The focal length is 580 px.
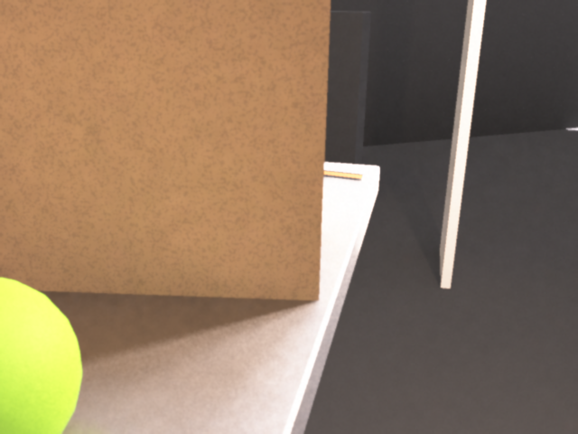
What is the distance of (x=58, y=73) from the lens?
30.9 centimetres

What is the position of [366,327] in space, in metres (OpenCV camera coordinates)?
(0.226, 0.324, 1.708)

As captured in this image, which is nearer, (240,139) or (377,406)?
(240,139)

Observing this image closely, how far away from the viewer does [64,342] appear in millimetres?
209

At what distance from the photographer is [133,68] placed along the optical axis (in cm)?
30.6

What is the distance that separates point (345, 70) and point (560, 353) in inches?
61.50

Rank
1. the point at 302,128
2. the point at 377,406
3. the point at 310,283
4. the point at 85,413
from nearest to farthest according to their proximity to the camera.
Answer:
the point at 85,413, the point at 302,128, the point at 310,283, the point at 377,406

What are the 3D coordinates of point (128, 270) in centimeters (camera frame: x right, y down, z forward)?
(-9.5, 3.2, 34.7)

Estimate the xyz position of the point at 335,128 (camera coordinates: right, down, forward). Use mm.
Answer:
(220, -416, 2755)

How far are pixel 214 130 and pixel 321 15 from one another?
0.08 meters

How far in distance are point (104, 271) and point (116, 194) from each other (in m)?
0.05

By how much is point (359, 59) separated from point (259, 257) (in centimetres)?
242.2

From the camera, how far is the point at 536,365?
1541mm

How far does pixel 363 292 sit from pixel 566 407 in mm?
706

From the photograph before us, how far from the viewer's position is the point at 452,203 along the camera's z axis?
184.8 cm

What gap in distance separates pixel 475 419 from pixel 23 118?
50.34 inches

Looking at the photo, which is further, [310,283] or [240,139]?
[310,283]

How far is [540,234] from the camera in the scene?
95.78 inches

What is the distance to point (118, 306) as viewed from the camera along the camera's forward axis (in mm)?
338

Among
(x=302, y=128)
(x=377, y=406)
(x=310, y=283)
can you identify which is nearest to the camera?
(x=302, y=128)

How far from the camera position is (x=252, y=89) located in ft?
1.01

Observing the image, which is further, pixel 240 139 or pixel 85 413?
pixel 240 139

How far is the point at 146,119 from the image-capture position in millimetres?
315
